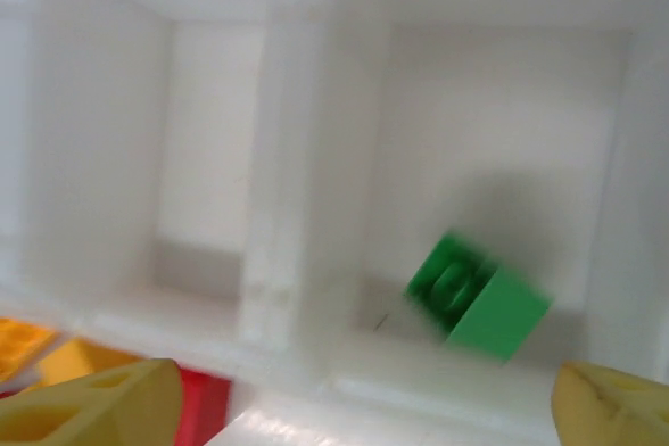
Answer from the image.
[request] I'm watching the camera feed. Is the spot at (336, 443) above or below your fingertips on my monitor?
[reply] below
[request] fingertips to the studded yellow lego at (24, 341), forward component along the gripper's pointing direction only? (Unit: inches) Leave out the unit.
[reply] 5.3
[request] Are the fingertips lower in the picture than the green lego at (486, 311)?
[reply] yes
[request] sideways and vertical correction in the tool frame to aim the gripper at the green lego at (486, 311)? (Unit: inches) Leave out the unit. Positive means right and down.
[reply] (1.7, 1.2)
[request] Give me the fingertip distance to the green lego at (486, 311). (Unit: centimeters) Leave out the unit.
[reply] 8.5
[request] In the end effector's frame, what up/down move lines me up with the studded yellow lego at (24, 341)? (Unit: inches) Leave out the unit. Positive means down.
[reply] 4.4
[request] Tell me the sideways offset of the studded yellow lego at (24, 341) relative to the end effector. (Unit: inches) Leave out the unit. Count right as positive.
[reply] -8.1
